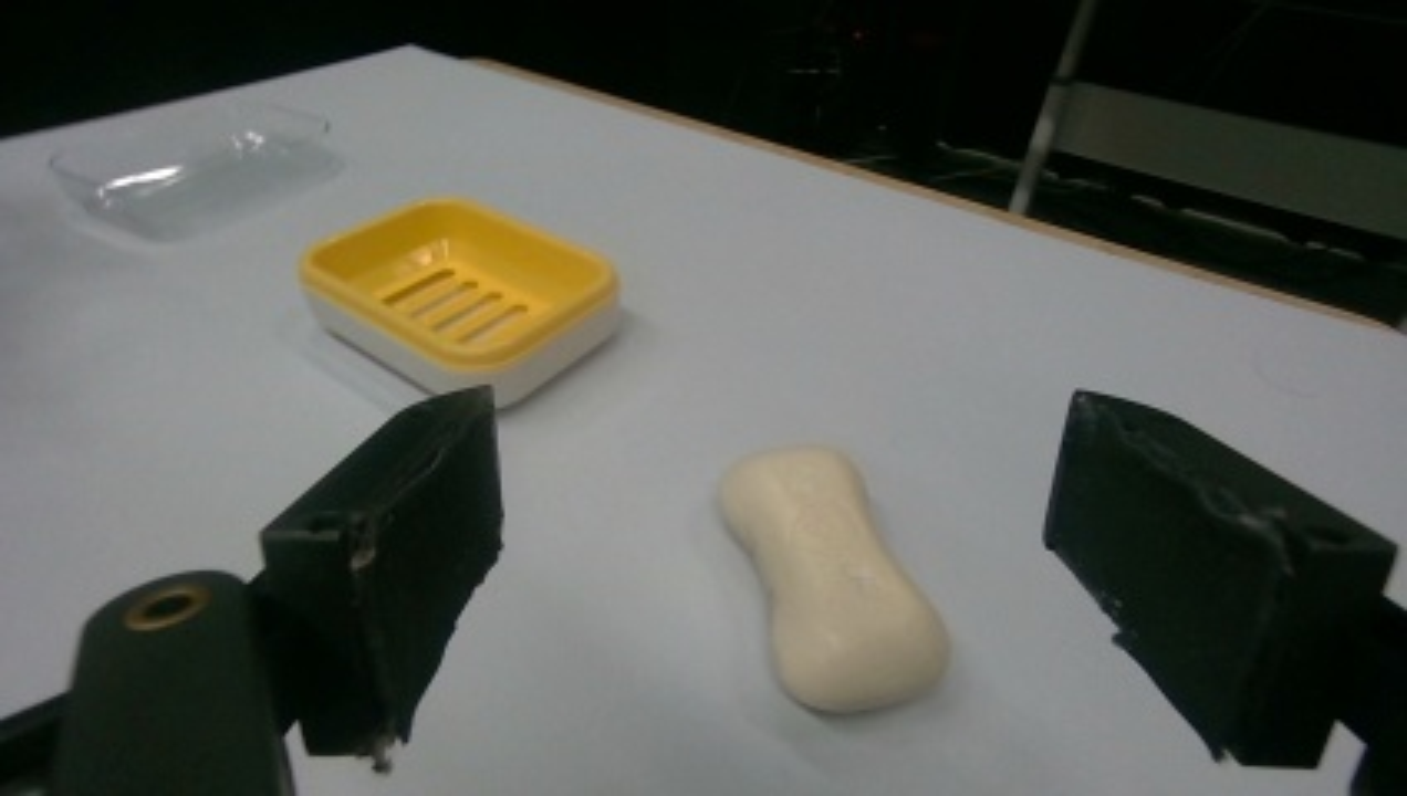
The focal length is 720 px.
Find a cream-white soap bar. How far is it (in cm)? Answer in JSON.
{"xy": [857, 621], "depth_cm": 19.9}
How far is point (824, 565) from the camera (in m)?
0.213
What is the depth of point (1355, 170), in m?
1.212
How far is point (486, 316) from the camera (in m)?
0.334
